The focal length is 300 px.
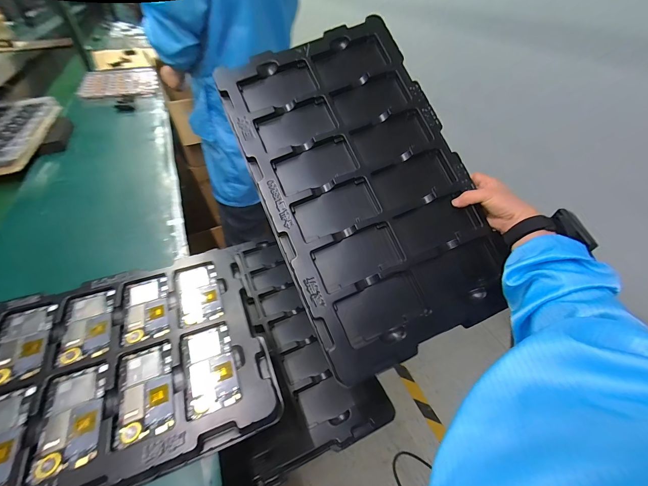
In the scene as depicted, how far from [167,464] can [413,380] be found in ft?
3.330

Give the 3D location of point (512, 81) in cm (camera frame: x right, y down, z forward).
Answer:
(56.0, -48.0, 88.4)

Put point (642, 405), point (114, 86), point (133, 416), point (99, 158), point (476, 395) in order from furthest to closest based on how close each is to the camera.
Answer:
point (114, 86), point (99, 158), point (133, 416), point (476, 395), point (642, 405)

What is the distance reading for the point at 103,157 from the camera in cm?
102.5

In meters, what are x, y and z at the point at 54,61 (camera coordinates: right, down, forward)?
(-1.823, -1.228, 2.008)

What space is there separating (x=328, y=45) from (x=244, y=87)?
0.172m

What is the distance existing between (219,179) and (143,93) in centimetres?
71.5

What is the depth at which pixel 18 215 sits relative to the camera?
70.7 centimetres

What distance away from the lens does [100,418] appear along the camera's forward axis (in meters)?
0.375

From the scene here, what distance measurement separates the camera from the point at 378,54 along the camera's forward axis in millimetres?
541

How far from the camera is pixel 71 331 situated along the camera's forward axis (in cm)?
46.3

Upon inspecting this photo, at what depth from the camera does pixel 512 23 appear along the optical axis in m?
0.958

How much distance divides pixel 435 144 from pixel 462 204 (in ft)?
0.379

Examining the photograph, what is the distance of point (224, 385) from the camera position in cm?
40.9

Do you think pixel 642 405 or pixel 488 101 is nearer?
pixel 642 405

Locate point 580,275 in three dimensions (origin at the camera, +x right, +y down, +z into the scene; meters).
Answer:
(0.297, 0.038, 0.346)

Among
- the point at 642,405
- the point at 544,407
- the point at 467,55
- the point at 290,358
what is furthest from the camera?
the point at 467,55

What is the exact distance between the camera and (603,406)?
0.672 feet

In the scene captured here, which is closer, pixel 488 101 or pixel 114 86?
pixel 488 101

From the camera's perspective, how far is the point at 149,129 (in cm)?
117.1

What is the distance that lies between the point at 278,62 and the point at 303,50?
0.050m

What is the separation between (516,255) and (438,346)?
3.095ft

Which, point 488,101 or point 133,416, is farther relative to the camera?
point 488,101
